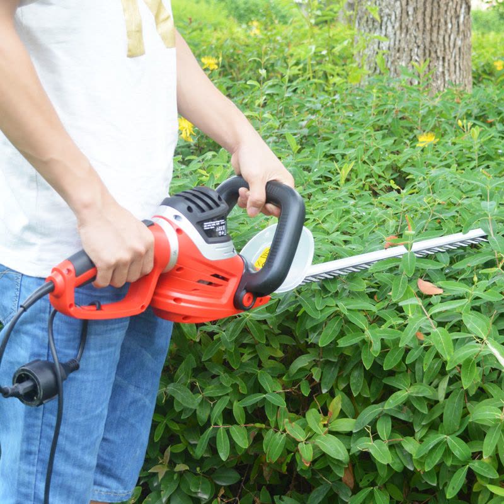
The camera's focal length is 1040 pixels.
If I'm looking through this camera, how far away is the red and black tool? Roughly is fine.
1.5 meters
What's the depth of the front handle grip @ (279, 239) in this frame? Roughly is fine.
1.6 meters
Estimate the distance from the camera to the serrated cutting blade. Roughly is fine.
1.9 meters
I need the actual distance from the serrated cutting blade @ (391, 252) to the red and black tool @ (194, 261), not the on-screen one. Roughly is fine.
0.5 meters
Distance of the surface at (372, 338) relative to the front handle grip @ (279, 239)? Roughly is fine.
0.3 meters
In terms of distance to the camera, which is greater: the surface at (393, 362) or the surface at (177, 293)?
the surface at (393, 362)
